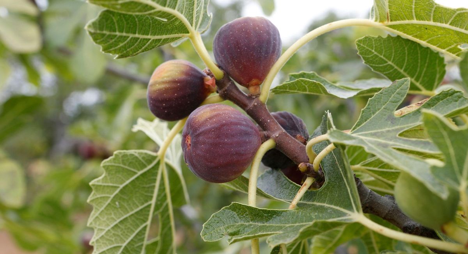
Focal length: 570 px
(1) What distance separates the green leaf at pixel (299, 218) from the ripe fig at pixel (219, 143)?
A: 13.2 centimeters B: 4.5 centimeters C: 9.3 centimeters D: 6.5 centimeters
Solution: D
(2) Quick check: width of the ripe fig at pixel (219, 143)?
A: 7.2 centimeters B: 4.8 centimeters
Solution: B
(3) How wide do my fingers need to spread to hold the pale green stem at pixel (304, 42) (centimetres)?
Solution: 0.5 centimeters
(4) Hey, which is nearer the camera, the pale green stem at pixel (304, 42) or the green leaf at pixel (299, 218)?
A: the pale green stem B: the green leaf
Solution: B
